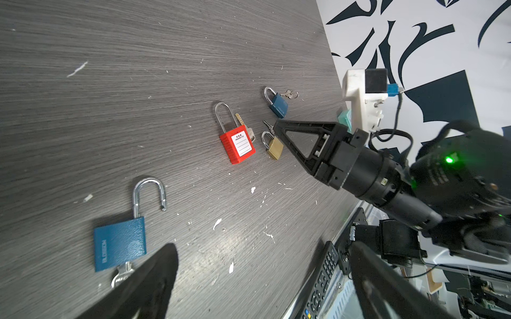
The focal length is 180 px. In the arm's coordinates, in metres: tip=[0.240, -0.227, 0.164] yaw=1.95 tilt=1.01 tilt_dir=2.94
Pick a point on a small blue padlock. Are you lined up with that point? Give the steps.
Small blue padlock: at (119, 239)
Where the gripper would land if lowered vertically: (171, 234)
Gap right in the picture ≈ -0.048 m
Gap up in the picture ≈ 0.000 m
Picture right, in the arm's axes = (cos(yaw), sin(yaw)) = (cos(1.95), sin(1.95)) = (-0.370, 0.929)
Picture up, in the arm's axes = (-sin(yaw), cos(yaw)) = (-0.929, -0.370)
Move = gap right × picture right + gap up × picture up = -0.048 × (-0.370, 0.929) + 0.000 × (-0.929, -0.370) = (0.018, -0.045) m
New position = tip + move = (0.240, -0.227) + (0.018, -0.045) = (0.258, -0.272) m
Distance to move = √(0.018² + (-0.045)²) = 0.048 m
Lined up (within 0.02 m)? 0.048 ≥ 0.02, so no
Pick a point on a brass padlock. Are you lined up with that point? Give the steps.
Brass padlock: at (274, 148)
Where the gripper would land if lowered vertically: (171, 234)
Gap right in the picture ≈ 0.156 m
Gap up in the picture ≈ 0.129 m
Picture right, in the arm's axes = (cos(yaw), sin(yaw)) = (cos(1.95), sin(1.95)) = (-0.370, 0.929)
Picture up, in the arm's axes = (-sin(yaw), cos(yaw)) = (-0.929, -0.370)
Move = gap right × picture right + gap up × picture up = 0.156 × (-0.370, 0.929) + 0.129 × (-0.929, -0.370) = (-0.178, 0.097) m
New position = tip + move = (0.240, -0.227) + (-0.178, 0.097) = (0.062, -0.130) m
Distance to move = √((-0.178)² + 0.097²) = 0.203 m
Lined up (within 0.02 m)? 0.203 ≥ 0.02, so no
